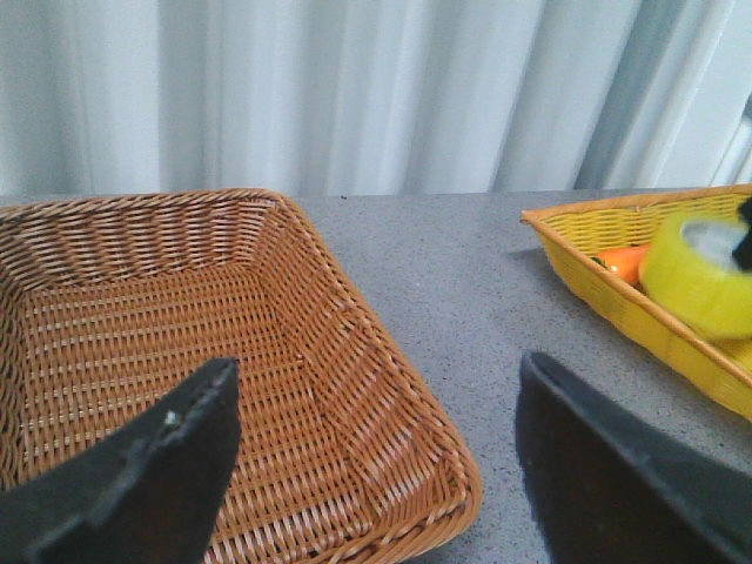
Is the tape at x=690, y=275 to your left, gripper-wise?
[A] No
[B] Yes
[A]
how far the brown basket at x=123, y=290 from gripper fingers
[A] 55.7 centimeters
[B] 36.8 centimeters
[B]
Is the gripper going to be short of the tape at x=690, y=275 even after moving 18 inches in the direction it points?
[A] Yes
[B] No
[B]
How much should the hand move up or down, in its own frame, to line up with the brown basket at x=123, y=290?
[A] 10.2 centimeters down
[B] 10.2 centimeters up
[A]
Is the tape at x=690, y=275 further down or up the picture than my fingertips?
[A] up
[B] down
[A]
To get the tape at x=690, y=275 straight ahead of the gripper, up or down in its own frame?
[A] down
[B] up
[A]
